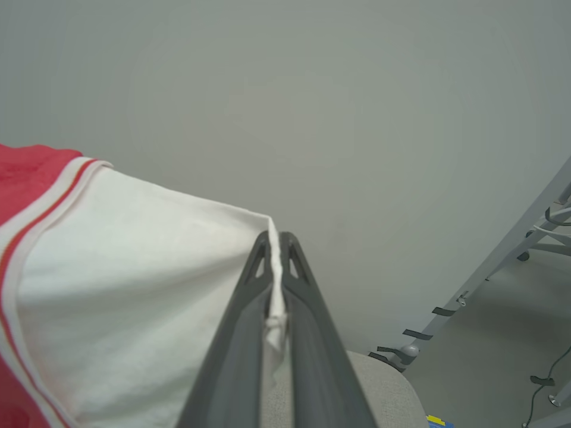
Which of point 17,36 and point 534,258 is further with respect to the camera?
point 534,258

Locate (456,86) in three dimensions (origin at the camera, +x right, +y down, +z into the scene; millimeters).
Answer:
(222, -166, 387)

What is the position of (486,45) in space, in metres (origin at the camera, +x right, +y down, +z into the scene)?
(0.240, -0.202, 0.355)

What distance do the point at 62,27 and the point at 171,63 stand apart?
18.0 cm

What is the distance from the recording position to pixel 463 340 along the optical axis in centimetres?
120.1

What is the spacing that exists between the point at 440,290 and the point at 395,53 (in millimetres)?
459

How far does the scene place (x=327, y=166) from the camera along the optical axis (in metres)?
0.483

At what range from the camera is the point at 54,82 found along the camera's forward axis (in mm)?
461

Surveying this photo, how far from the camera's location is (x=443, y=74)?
38.0cm

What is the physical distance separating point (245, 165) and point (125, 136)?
0.727 feet

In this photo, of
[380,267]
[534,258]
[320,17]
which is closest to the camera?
[320,17]

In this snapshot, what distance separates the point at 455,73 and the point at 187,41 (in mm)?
362

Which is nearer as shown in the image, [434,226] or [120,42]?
[120,42]

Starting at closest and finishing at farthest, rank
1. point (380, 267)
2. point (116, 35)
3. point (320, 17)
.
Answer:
point (320, 17) < point (116, 35) < point (380, 267)

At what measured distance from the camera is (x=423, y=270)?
580 millimetres

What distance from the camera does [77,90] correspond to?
0.464 m

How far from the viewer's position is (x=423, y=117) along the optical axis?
1.368ft

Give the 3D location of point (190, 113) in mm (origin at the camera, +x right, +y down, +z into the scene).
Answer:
(-154, -162, 462)

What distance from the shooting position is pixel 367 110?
42.3 centimetres

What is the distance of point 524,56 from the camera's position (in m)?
0.354

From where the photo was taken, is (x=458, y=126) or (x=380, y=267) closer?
(x=458, y=126)

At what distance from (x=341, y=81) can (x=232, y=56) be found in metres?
0.156

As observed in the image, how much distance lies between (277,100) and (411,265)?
397mm
